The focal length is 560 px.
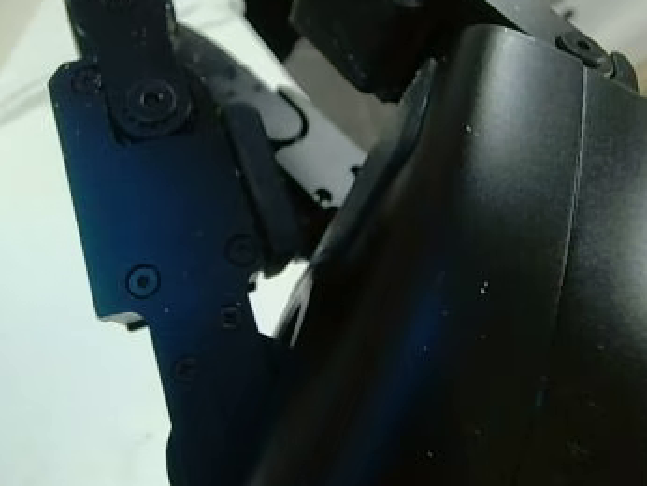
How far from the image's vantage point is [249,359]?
78 millimetres

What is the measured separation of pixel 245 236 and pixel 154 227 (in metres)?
0.013

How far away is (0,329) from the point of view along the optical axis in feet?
0.836

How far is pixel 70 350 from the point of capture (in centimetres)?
27.6

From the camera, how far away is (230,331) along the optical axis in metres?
0.079

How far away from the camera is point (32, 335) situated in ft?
0.867

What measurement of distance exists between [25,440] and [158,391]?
0.232ft

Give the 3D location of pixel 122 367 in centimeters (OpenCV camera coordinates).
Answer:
(-10.2, 6.2, 29.2)

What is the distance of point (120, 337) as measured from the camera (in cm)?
30.0

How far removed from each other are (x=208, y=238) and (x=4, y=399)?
0.211 metres

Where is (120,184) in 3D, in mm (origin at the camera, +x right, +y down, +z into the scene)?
(-29, -8, 79)

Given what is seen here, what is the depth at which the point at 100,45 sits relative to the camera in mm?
80

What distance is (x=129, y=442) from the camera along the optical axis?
27.6cm

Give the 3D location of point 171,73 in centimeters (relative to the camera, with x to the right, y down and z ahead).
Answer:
(-2.3, -2.5, 8.1)

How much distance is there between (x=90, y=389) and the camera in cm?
27.4
